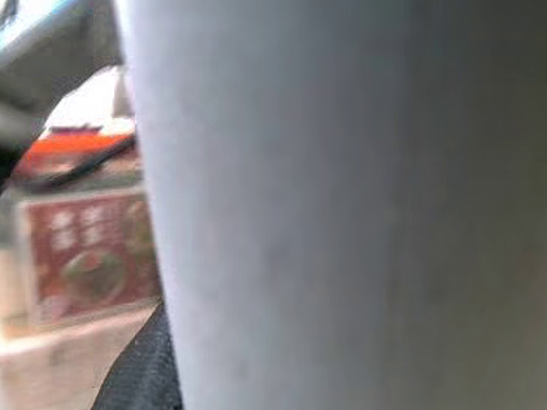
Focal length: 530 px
- the spot at <506, 305> camera distance (millimetres): 49
- depth at the leg at <404, 201> (millimetres): 46
- additional distance the spot at <22, 118> beyond the spot at <443, 240> (millimetres): 139
- 3D dist the spot at <244, 382> to the leg at <404, 201> (millimetres): 30
- est. distance the spot at <22, 118> to the spot at <506, 305> (millimetres): 180
- the spot at <496, 273> depth (millimetres): 47
- straight-line distance the spot at <443, 240> to the spot at <496, 273> (millimetres): 6
